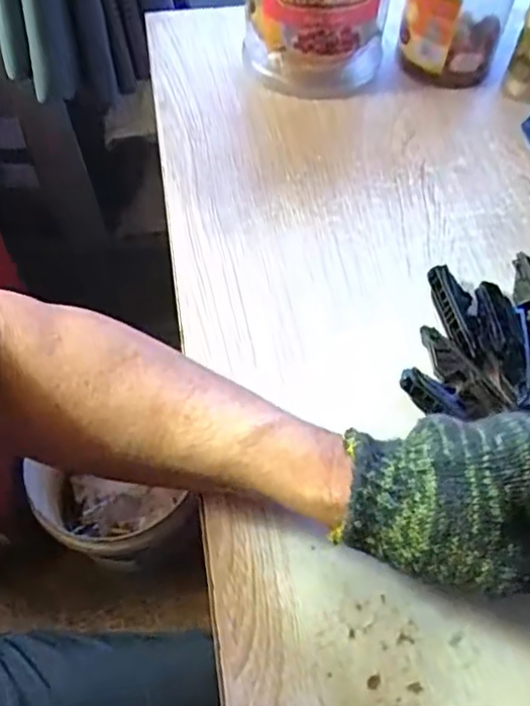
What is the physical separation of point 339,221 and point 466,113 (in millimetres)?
166

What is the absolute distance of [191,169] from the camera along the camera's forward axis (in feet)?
1.636

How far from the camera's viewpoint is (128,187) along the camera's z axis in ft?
4.510

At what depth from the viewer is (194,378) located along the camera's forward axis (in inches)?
13.06

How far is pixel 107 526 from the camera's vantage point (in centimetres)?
102.4

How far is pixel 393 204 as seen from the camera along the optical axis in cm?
49.4

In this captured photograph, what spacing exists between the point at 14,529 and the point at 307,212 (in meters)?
0.706

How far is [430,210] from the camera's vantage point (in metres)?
0.490

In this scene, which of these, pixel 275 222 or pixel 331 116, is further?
pixel 331 116

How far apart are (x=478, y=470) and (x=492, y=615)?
10.9cm

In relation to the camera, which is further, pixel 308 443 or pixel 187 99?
pixel 187 99

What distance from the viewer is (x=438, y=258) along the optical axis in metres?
0.468

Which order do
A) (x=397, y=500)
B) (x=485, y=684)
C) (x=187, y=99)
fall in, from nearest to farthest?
1. (x=397, y=500)
2. (x=485, y=684)
3. (x=187, y=99)

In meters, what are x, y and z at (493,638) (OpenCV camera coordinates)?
(0.119, 0.150, 0.322)

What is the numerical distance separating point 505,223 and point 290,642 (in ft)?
1.098

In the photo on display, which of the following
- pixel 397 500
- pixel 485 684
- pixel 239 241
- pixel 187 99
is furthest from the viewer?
pixel 187 99

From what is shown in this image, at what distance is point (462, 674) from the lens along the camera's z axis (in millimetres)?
312

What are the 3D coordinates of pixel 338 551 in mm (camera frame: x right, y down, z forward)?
(41, 111, 347)

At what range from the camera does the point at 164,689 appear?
1.579ft

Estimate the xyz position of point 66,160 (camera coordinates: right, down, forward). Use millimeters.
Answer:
(-389, -373, 1282)

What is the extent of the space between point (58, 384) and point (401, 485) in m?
0.173

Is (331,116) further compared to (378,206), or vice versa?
(331,116)

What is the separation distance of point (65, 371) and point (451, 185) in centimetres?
33.3
